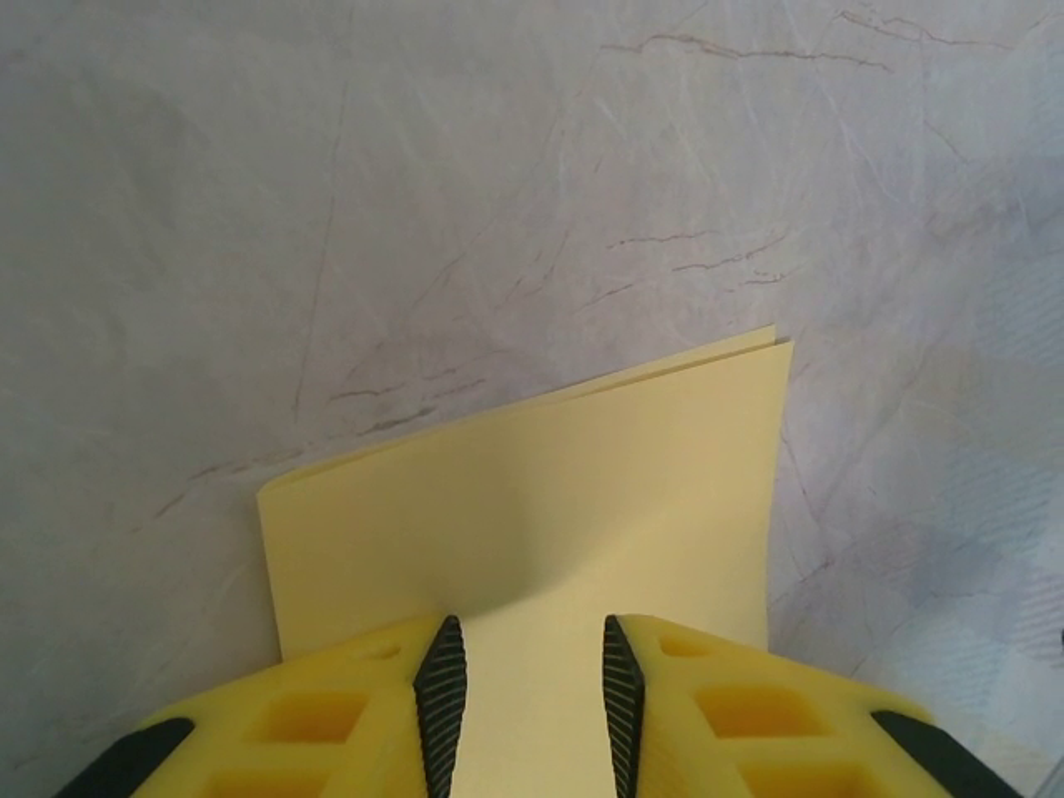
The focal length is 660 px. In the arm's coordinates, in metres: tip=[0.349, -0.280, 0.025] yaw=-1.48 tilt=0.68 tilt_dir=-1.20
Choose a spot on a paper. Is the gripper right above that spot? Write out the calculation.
Paper: pixel (610, 494)
Where the gripper would land: (501, 626)
Offset right in the picture ≈ 0.022 m
Offset up in the picture ≈ 0.016 m
Picture right, in the arm's axes = (cos(yaw), sin(yaw)) = (cos(-1.48), sin(-1.48)) = (0.091, -0.996)
Picture up, in the arm's axes = (-sin(yaw), cos(yaw)) = (0.996, 0.091)
Move = offset right × picture right + offset up × picture up = 0.022 × (0.091, -0.996) + 0.016 × (0.996, 0.091) = (0.018, -0.020) m
Target = tip + move = (0.349, -0.280) + (0.018, -0.020) = (0.367, -0.300) m
Length of the move = √(0.018² + (-0.020)²) = 0.027 m
Lined up (within 0.02 m)? 0.027 ≥ 0.02, so no
